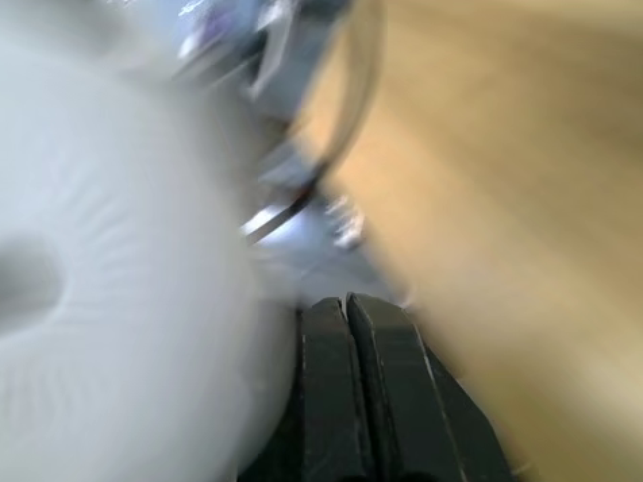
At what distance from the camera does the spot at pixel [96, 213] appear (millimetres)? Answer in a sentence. From the viewpoint of this photo, the spot at pixel [96, 213] is 69 millimetres away.
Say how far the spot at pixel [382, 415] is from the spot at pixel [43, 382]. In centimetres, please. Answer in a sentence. As the crow flies, the spot at pixel [382, 415] to the spot at pixel [43, 382] is 4.1 centimetres.
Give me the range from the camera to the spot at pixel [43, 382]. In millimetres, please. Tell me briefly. The spot at pixel [43, 382] sits 62 millimetres from the camera.
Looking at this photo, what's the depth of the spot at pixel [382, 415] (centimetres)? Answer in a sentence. Looking through the camera, the spot at pixel [382, 415] is about 6.1 centimetres away.
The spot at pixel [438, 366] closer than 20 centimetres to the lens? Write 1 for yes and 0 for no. 1
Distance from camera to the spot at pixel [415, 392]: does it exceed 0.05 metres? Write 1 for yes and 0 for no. 1
